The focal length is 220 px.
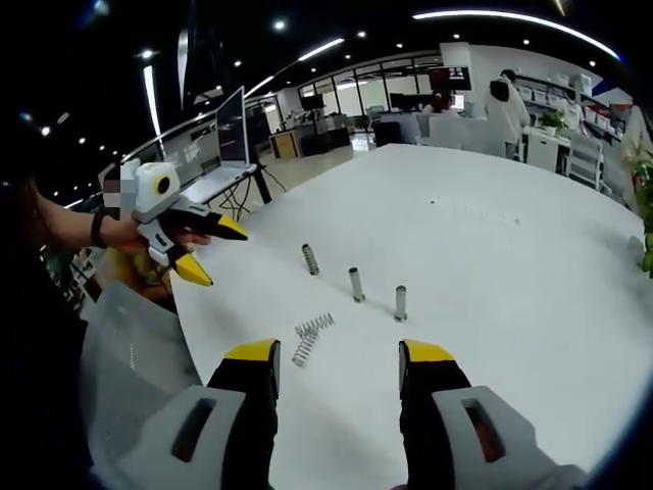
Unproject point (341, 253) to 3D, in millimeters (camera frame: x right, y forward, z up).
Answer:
(10, 404, -8)

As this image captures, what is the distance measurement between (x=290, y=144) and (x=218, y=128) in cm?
456.2

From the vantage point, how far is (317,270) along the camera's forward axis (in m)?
0.372

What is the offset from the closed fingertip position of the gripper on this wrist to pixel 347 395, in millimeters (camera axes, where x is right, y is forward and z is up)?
(9, 74, -100)

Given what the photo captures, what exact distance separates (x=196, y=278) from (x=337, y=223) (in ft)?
1.133

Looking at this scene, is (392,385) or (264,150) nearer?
(392,385)

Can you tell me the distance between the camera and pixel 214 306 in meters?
0.355

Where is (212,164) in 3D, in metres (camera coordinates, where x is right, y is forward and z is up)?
(-3.230, 4.713, 2.218)

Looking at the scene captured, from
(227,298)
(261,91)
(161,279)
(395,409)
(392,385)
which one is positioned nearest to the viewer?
(395,409)

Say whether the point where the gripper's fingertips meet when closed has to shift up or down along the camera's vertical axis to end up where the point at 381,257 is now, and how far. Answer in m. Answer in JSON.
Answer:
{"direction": "up", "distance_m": 0.047}

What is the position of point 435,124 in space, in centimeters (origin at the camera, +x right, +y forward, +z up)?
(54.6, 95.5, 68.9)

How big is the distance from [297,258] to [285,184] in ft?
10.266

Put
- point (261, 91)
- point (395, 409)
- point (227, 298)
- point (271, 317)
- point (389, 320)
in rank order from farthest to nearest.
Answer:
point (261, 91) → point (227, 298) → point (271, 317) → point (389, 320) → point (395, 409)

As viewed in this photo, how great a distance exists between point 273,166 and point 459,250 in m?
4.983

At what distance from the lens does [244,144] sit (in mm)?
509

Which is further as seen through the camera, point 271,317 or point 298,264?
point 298,264

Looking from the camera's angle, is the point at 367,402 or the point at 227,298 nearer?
the point at 367,402

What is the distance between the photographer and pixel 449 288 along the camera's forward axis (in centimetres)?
28.4

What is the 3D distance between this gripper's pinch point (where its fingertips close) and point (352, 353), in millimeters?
135

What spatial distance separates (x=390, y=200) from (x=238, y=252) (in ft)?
1.327

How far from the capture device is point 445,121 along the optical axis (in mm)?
920

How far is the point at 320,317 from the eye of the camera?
29.6cm

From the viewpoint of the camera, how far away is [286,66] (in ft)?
12.690

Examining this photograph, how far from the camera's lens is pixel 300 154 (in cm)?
469.1

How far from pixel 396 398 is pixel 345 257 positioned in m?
0.256

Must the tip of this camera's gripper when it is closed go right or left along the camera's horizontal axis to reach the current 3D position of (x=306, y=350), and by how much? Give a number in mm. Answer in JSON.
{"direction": "left", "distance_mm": 42}

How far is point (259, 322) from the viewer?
30.9cm
